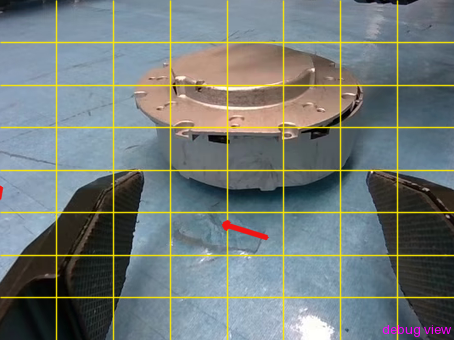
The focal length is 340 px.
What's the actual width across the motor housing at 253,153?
8.1 cm
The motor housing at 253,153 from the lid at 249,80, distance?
3.2 cm
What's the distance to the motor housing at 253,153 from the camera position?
11.9 cm
